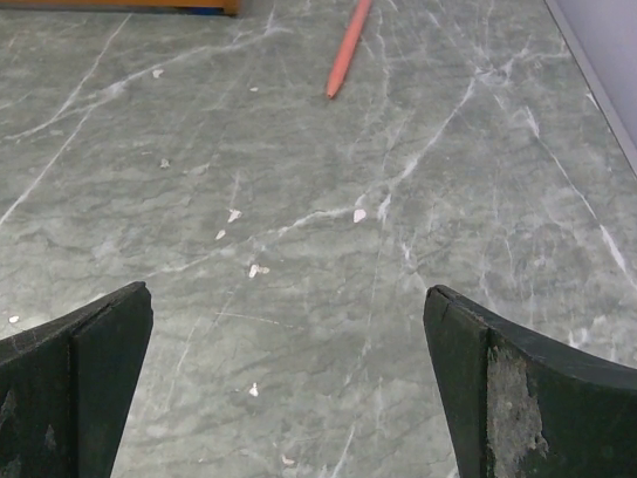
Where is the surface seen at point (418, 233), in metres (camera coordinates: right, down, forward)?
(0.061, -0.003, 0.285)

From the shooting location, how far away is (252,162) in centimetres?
30.6

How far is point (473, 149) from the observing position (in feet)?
1.07

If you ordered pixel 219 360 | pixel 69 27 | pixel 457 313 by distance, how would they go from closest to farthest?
pixel 457 313 < pixel 219 360 < pixel 69 27

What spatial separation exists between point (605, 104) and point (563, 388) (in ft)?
1.21

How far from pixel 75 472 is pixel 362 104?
0.30m

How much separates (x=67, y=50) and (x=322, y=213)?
0.821ft

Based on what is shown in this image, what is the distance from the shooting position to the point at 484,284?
0.883 ft

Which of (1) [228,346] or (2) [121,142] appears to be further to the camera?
(2) [121,142]

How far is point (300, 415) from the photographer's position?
0.735 feet

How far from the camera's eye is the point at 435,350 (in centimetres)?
13.7

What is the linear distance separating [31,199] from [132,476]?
7.04 inches

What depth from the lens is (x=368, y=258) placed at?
27.3 cm

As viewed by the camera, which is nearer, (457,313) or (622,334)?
(457,313)

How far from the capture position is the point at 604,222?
0.30 metres

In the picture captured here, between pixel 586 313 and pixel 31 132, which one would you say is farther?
pixel 31 132

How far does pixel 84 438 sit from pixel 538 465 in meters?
0.09

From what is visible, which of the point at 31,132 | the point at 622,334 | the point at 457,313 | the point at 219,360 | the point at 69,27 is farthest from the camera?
the point at 69,27

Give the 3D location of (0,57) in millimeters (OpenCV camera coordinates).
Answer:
(-247, -140, 346)

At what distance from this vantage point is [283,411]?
8.83 inches

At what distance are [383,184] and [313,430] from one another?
0.520 feet

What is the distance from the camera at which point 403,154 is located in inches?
12.55

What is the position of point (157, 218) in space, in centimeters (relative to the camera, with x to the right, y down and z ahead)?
(-9.8, -1.2, 27.8)
